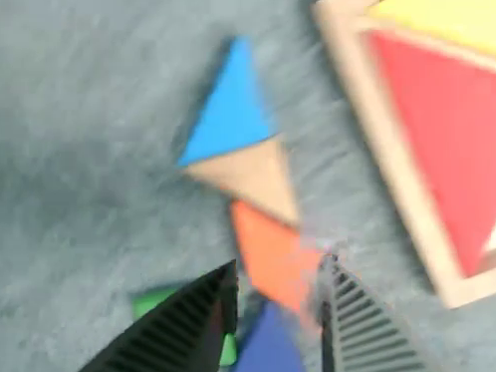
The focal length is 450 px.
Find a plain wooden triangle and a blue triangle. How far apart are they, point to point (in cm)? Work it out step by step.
Plain wooden triangle: pixel (253, 173), depth ~ 16.1 cm
Blue triangle: pixel (233, 123), depth ~ 15.5 cm
Offset across the image ~ 1.8 cm
Depth offset = 16.1 - 15.5 = 0.6 cm
Total distance = sqrt(offset across the image**2 + depth offset**2) = sqrt(1.8**2 + 0.6**2) = 1.9 cm
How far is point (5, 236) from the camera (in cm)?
19.2
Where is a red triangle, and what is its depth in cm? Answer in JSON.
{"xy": [476, 123], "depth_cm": 14.6}
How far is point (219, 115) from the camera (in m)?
0.155
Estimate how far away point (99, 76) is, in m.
0.164
